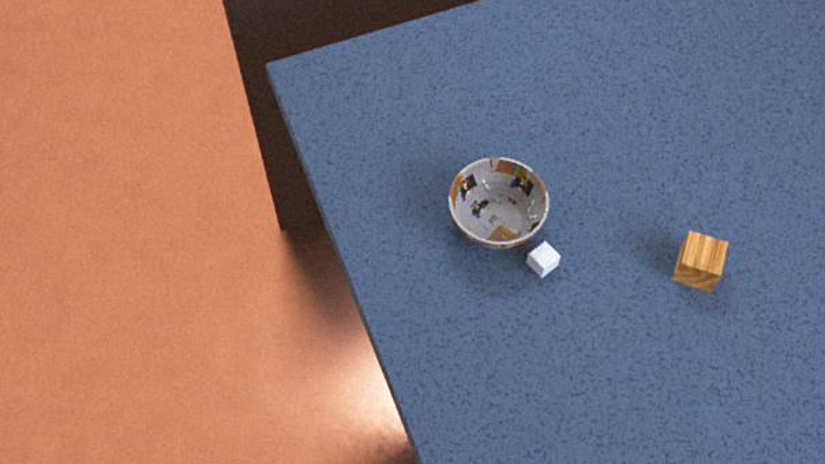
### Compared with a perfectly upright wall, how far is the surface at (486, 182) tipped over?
Approx. 29°.

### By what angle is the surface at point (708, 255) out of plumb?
Approx. 90°.

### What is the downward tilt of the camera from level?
Approx. 62°.

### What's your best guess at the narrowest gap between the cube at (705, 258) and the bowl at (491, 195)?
Approx. 5.6 in.

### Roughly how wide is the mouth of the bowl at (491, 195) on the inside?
Approx. 3.8 in.

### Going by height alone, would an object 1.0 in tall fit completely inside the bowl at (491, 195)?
Yep.

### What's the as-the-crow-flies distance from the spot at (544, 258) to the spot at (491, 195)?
Approx. 3.9 in.

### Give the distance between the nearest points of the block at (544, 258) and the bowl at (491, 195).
Approx. 0.5 in.

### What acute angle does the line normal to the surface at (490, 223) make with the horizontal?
Approx. 90°.

